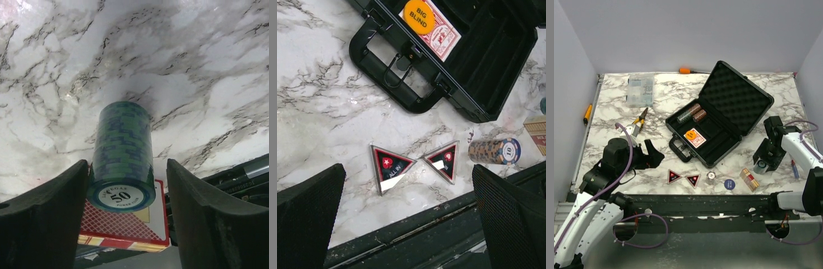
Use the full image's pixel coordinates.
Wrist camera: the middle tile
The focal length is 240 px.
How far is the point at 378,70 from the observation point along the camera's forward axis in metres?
0.31

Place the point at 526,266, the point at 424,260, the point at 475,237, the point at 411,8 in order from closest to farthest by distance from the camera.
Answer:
the point at 526,266
the point at 411,8
the point at 424,260
the point at 475,237

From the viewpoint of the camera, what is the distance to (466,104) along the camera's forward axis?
13.87 inches

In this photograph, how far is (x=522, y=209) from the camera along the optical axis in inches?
3.10

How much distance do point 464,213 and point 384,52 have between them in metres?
0.28

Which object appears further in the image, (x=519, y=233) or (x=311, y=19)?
(x=311, y=19)

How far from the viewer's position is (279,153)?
27.0 centimetres

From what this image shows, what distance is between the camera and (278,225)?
8.1 centimetres

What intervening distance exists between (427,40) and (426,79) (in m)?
0.05

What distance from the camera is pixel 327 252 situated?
0.29 m

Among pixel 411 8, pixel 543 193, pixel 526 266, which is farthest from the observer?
pixel 543 193

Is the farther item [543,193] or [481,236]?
[543,193]

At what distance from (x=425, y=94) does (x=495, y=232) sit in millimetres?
276

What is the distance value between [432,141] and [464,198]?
0.11 metres

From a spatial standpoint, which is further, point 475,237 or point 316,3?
point 475,237

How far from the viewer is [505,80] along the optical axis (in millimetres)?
393

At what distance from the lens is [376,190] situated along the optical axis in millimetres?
320

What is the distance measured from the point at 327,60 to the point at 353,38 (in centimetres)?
4.2

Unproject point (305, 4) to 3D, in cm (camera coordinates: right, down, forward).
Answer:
(-12.8, -15.8, 29.3)

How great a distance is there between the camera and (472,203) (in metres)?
0.40

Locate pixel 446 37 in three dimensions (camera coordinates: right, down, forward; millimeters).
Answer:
(53, -146, 357)

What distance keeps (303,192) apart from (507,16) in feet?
1.47

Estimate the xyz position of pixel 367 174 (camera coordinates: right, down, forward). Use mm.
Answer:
(-58, 53, 315)
